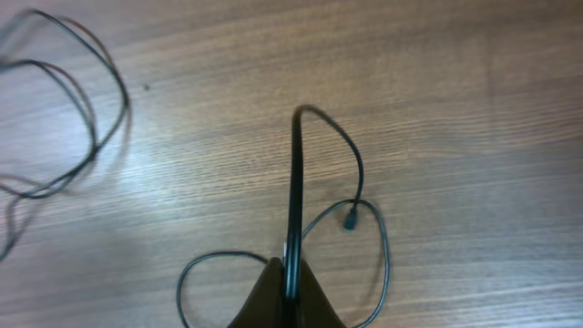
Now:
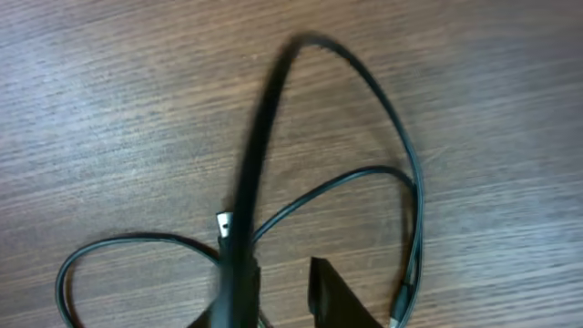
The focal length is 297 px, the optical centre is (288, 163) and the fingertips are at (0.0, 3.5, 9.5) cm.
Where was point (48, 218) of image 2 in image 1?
[181, 235]
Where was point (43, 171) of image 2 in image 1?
[184, 208]
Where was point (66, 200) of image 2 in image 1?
[193, 226]
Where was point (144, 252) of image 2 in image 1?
[231, 262]
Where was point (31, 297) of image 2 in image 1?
[161, 283]
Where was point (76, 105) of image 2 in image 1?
[210, 174]
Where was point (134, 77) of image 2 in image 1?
[243, 163]
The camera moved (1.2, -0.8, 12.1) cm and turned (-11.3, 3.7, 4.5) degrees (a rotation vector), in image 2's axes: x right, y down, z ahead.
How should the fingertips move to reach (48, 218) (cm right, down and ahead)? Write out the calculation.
Same point in image 1: (181, 235)
Lens distortion: small
Without the rotation = (181, 235) rotated by (11.3, -3.7, -4.5) degrees = (166, 185)
Parallax in x = 166 - 48 = 118 px
Pixels from centre = 166 - 288 = -122 px
Depth = (focal length * move right - pixels from centre * move ahead) / parallax = (297 * 1.2 - (-122) * 12.1) / 118 = (356.4 - (-1476.2)) / 118 = 1832.6 / 118 = 15.5 cm
Right of the camera ≈ -12.7 cm
Down from the camera ≈ 2.9 cm
From the fingertips = (right, down, depth) - fingertips = (-12.7, 2.9, 15.5) - (0.0, 3.5, 9.5) = (-12.7, -0.6, 6.0) cm
Would closing now pinch that exact spot? no
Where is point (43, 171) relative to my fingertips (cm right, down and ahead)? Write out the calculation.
Same point in image 1: (184, 208)
Lens distortion: small
Without the rotation = (184, 208) rotated by (11.3, -3.7, -4.5) degrees = (165, 158)
Parallax in x = 165 - 43 = 122 px
Pixels from centre = 165 - 288 = -123 px
Depth = (focal length * move right - pixels from centre * move ahead) / parallax = (297 * 1.2 - (-123) * 12.1) / 122 = (356.4 - (-1488.3)) / 122 = 1844.7 / 122 = 15.1 cm
Right of the camera ≈ -12.7 cm
Down from the camera ≈ 0.4 cm
From the fingertips = (right, down, depth) - fingertips = (-12.7, 0.4, 15.1) - (0.0, 3.5, 9.5) = (-12.7, -3.1, 5.6) cm
Would closing now pinch that exact spot? no
